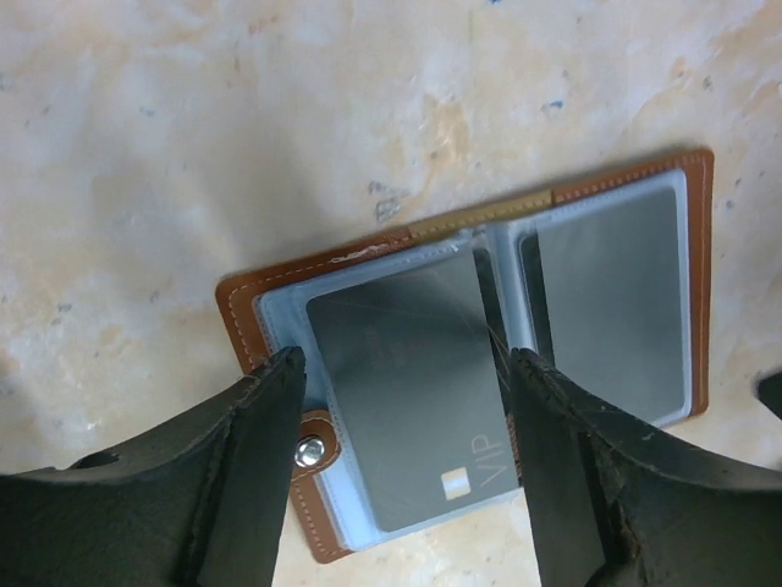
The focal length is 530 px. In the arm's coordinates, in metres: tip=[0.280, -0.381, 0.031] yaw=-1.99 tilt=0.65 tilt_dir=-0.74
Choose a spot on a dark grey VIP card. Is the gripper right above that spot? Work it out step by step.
Dark grey VIP card: at (402, 333)
Going straight down, the gripper lands at: (395, 345)
Offset right in the picture ≈ 0.002 m
Offset up in the picture ≈ 0.004 m
Picture right, in the arm's axes = (cos(yaw), sin(yaw)) = (cos(-1.99), sin(-1.99)) = (-0.407, -0.913)
Picture up, in the arm's axes = (-sin(yaw), cos(yaw)) = (0.913, -0.407)
Move = offset right × picture right + offset up × picture up = 0.002 × (-0.407, -0.913) + 0.004 × (0.913, -0.407) = (0.003, -0.003) m
New position = tip + move = (0.280, -0.381) + (0.003, -0.003) = (0.283, -0.384) m
Distance to move = √(0.003² + (-0.003)²) = 0.004 m
Lined up (within 0.02 m)? 0.004 < 0.02, so yes
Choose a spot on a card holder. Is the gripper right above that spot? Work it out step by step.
Card holder: at (560, 272)
Going straight down, the gripper lands at: (395, 345)
Offset right in the picture ≈ 0.053 m
Offset up in the picture ≈ 0.020 m
Picture right, in the arm's axes = (cos(yaw), sin(yaw)) = (cos(-1.99), sin(-1.99)) = (-0.407, -0.913)
Picture up, in the arm's axes = (-sin(yaw), cos(yaw)) = (0.913, -0.407)
Move = offset right × picture right + offset up × picture up = 0.053 × (-0.407, -0.913) + 0.020 × (0.913, -0.407) = (-0.003, -0.057) m
New position = tip + move = (0.280, -0.381) + (-0.003, -0.057) = (0.277, -0.438) m
Distance to move = √((-0.003)² + (-0.057)²) = 0.057 m
Lined up (within 0.02 m)? 0.057 ≥ 0.02, so no
